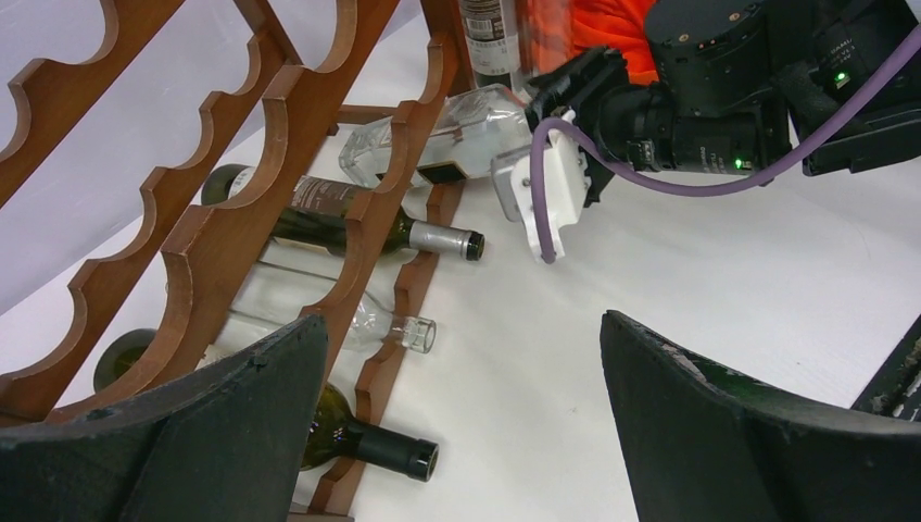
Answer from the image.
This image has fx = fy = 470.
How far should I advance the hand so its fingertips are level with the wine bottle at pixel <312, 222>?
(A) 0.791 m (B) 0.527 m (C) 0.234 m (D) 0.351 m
(C) 0.234 m
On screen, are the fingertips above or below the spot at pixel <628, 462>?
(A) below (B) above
(B) above
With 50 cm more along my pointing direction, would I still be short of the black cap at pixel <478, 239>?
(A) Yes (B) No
(B) No
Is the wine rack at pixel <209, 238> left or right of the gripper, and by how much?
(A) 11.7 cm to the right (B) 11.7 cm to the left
(B) 11.7 cm to the left
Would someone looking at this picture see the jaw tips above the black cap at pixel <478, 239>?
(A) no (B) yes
(A) no
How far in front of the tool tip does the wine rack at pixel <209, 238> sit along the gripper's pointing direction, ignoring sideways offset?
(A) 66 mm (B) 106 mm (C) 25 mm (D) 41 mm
(A) 66 mm
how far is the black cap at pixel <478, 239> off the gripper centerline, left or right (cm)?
1.3 cm to the right.
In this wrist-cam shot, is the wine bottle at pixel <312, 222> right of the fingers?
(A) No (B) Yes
(A) No
